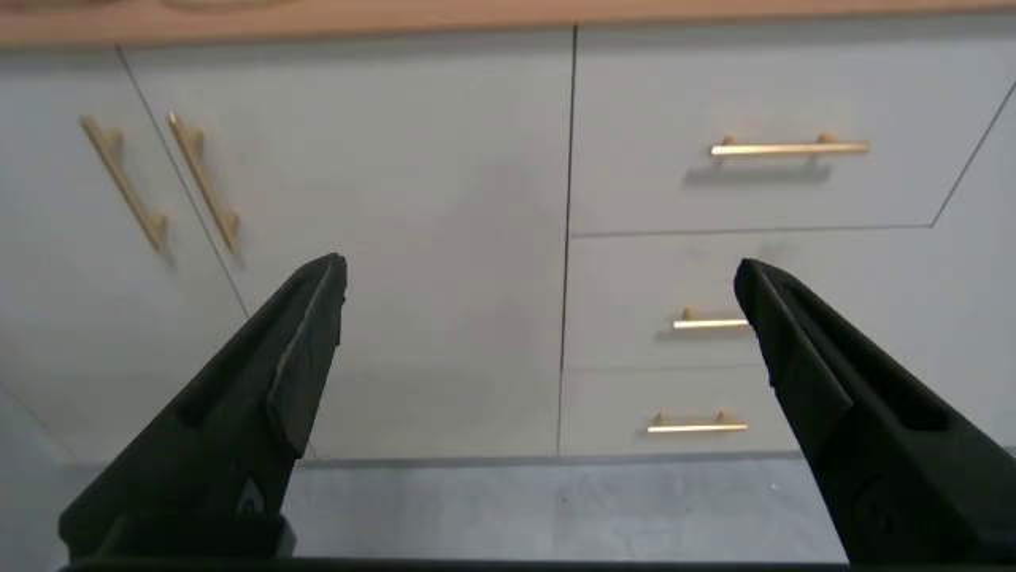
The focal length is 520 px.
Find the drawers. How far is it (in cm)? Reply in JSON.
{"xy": [667, 96], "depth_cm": 43.2}
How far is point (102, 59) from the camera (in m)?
0.407
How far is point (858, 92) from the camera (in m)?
0.433
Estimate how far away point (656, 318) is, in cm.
60.7
